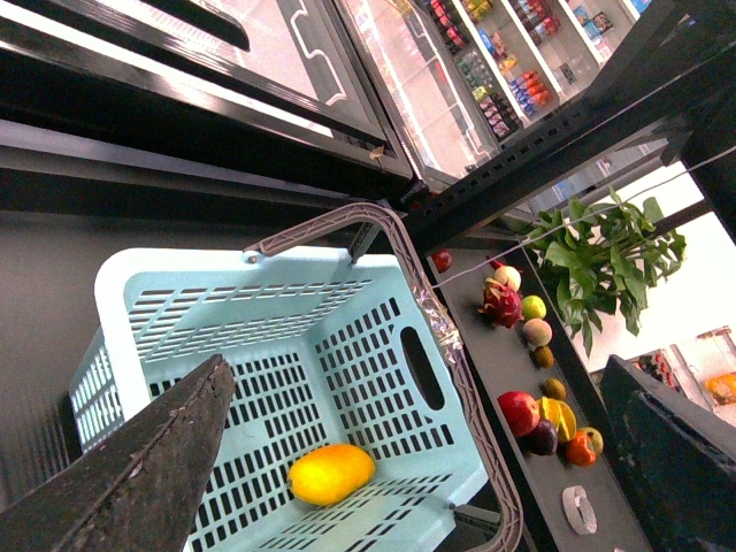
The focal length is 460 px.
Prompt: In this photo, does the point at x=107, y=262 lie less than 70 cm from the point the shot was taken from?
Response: yes

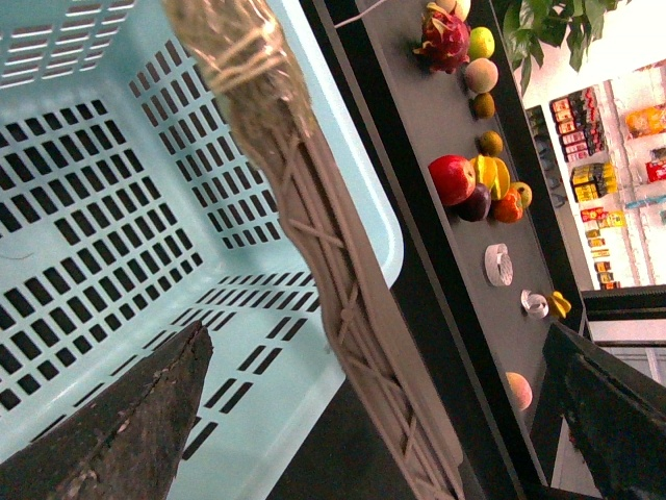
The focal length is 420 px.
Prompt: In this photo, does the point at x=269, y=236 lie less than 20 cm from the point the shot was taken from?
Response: no

